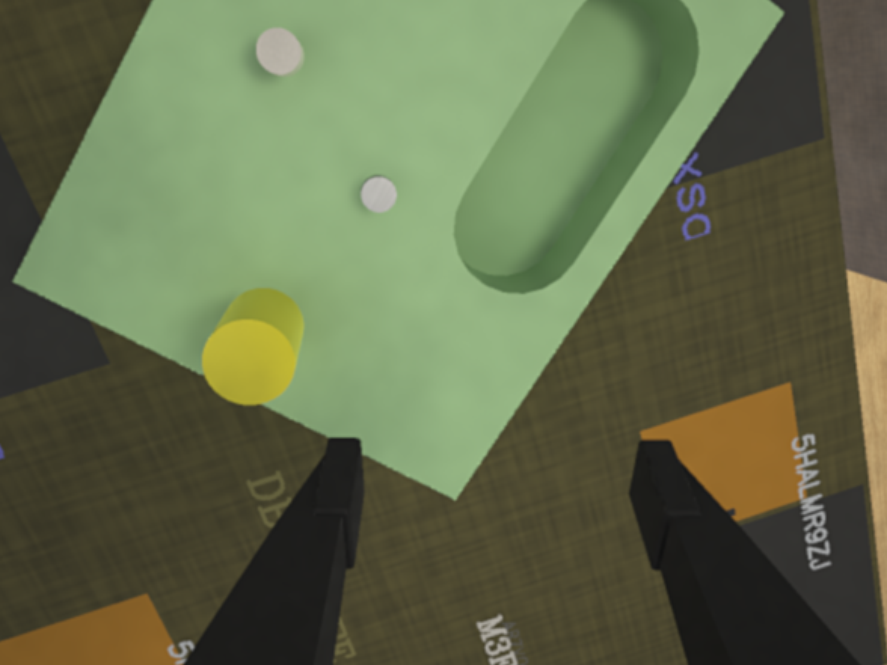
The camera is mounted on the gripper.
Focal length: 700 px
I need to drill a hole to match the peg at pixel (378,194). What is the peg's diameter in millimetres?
10 mm
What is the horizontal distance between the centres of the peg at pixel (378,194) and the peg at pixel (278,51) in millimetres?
46 mm
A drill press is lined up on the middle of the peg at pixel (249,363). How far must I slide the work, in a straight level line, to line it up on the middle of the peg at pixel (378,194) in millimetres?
54 mm
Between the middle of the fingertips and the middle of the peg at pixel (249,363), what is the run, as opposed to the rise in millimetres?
53 mm
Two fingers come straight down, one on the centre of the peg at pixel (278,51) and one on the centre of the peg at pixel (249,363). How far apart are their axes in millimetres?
79 mm
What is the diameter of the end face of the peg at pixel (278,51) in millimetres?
11 mm
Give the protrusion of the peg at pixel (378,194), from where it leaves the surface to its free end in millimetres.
7 mm
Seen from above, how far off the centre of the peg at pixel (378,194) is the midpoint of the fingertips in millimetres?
40 mm
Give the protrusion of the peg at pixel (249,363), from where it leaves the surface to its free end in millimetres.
34 mm
